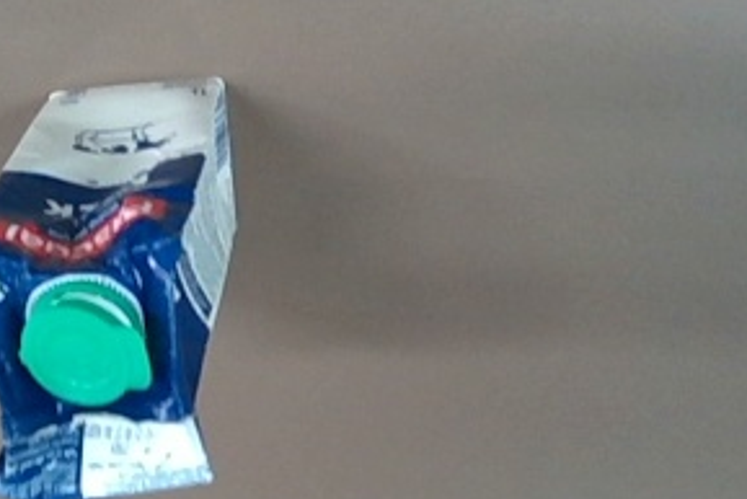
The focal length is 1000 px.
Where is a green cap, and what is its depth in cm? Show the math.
Pixel: (84, 347)
Endpoints: (72, 274), (92, 407)
Size in the image = √((92 − 72)² + (407 − 274)²) = 134 px
Real size ≈ 3.5 cm
Distance from the camera = focal length × real size / size in the image = 1000 × 3.5 / 134 = 26.1 cm
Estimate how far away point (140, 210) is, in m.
0.275
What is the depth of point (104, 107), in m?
0.395
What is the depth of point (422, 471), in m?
0.509
